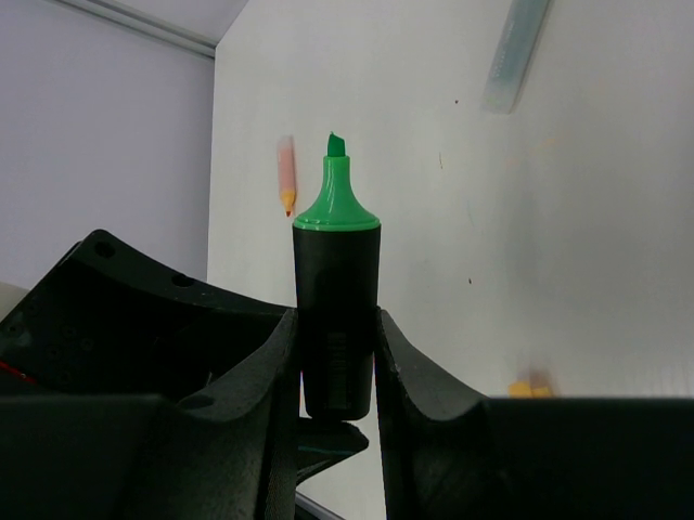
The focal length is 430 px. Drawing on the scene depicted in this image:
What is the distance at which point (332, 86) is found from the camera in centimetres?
46.2

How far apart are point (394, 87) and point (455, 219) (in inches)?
5.79

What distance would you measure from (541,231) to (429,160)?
0.371 feet

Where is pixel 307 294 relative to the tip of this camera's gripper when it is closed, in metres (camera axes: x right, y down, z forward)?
(-0.010, -0.010, -0.014)

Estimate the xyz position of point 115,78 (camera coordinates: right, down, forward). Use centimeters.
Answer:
(-39.9, -31.9, 73.0)

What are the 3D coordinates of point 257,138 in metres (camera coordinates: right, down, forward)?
(-0.125, -0.177, 0.607)

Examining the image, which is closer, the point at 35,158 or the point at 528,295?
the point at 528,295

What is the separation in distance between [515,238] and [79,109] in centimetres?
72.7

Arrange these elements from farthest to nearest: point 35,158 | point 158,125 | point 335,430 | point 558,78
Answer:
point 158,125 → point 35,158 → point 558,78 → point 335,430

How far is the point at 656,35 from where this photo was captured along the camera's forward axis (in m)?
0.217

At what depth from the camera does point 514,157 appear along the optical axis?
0.908ft

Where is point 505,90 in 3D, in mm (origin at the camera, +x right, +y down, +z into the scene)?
(109, -116, 285)

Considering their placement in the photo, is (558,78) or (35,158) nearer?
(558,78)

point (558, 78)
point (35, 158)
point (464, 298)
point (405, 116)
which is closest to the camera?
point (558, 78)

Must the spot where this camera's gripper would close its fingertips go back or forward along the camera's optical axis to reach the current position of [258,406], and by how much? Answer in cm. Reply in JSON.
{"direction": "back", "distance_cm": 7.9}

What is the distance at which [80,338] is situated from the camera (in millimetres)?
158

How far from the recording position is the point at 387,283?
366 mm

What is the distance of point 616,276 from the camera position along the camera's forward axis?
8.77 inches

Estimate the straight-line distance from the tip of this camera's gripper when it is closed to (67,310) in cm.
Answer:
10.3

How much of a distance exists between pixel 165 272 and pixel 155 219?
62.7cm

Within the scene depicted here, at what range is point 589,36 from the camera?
9.59 inches

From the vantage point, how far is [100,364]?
0.520 ft

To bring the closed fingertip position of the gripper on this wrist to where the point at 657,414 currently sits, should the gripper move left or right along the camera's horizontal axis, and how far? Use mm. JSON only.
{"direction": "right", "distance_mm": 27}

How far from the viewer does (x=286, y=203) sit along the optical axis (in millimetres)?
504

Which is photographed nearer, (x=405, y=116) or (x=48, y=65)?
(x=405, y=116)

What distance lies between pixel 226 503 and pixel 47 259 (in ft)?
2.400

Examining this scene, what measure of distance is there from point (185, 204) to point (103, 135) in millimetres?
171
